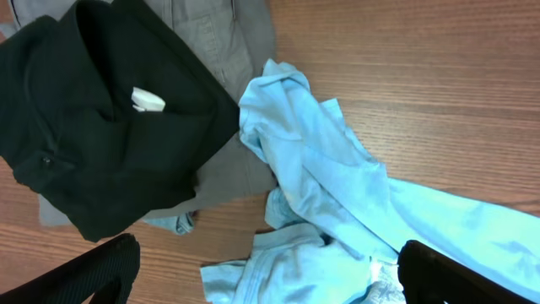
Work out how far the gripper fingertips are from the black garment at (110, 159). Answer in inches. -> 8.5 inches
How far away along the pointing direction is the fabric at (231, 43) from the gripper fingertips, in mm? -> 222 millimeters
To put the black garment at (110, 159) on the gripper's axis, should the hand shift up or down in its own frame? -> down
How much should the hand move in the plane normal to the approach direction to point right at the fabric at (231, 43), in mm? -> left 39 millimeters / up 50 millimeters
